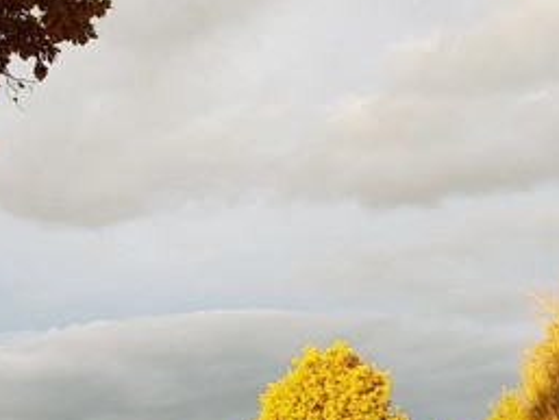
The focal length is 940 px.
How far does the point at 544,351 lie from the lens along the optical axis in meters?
59.2

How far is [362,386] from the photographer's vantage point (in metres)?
65.7

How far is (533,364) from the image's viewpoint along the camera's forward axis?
59276 mm

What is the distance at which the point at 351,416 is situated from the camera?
65825mm

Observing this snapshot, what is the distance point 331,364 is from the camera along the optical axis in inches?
2610

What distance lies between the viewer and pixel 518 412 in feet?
209

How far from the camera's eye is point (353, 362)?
219 feet

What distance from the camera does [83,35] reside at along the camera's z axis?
31.2 ft

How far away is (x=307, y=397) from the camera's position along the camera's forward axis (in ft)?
217
